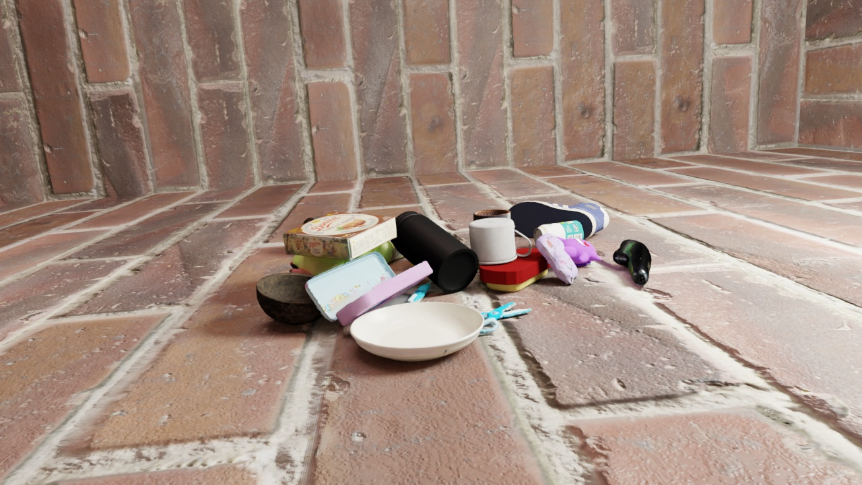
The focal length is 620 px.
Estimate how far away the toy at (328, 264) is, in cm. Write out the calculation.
Edge pixels: (290, 267), (394, 251)
True size across the line of sight ≈ 19.9 cm
Size in pixels = √((394 − 290)² + (267 − 251)²) = 105 px
Depth = focal length × true size / size in pixels = 620 × 19.9 / 105 = 117.5 cm
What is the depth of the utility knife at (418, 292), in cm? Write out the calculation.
Edge pixels: (429, 280), (408, 302)
True size across the line of sight ≈ 5.3 cm
Size in pixels = √((429 − 408)² + (302 − 280)²) = 30 px
Depth = focal length × true size / size in pixels = 620 × 5.3 / 30 = 109.5 cm
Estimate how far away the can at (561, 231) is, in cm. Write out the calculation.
Edge pixels: (534, 230), (583, 230)
True size across the line of sight ≈ 10.8 cm
Size in pixels = 583 − 534 = 49 px
Depth = focal length × true size / size in pixels = 620 × 10.8 / 49 = 136.7 cm
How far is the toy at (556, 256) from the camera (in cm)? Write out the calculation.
Edge pixels: (542, 235), (574, 281)
True size across the line of sight ≈ 10.0 cm
Size in pixels = √((574 − 542)² + (281 − 235)²) = 56 px
Depth = focal length × true size / size in pixels = 620 × 10.0 / 56 = 110.7 cm
